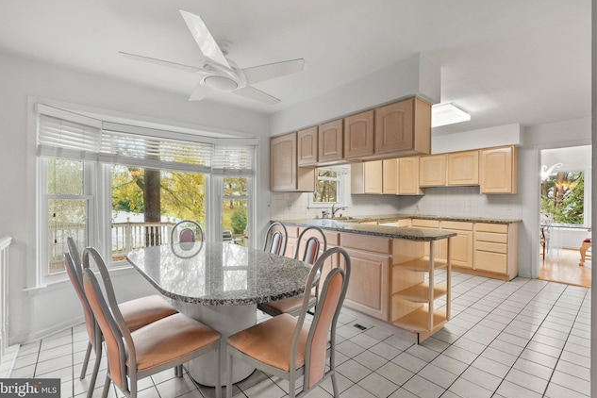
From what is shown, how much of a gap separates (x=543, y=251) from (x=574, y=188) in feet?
8.92

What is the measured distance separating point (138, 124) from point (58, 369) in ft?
7.85

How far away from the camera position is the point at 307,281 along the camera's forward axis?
49.9 inches

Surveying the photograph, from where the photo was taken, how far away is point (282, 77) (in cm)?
288

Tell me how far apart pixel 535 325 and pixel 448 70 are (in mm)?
2661

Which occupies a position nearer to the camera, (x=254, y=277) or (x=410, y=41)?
(x=254, y=277)

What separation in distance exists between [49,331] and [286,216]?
289 centimetres

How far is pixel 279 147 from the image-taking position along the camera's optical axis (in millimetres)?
4048

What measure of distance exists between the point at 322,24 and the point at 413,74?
96cm

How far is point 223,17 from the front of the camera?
188 centimetres

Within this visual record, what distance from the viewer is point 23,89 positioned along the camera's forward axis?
2.43m

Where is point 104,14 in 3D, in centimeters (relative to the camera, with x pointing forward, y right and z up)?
(187, -130, 124)

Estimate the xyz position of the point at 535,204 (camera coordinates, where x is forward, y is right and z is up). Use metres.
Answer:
(4.53, 3.82, -0.08)

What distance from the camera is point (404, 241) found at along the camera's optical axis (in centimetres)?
269

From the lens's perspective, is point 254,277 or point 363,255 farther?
point 363,255

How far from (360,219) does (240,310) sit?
129 inches

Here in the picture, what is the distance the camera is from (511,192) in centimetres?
454

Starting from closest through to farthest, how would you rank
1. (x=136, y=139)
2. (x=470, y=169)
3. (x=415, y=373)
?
1. (x=415, y=373)
2. (x=136, y=139)
3. (x=470, y=169)

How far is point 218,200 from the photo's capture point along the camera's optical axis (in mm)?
3885

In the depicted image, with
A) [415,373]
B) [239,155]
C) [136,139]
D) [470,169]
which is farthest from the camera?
[470,169]

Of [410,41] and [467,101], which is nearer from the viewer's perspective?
[410,41]

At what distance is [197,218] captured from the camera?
382cm

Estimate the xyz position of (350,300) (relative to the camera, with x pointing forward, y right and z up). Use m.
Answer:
(3.01, 0.56, -1.09)
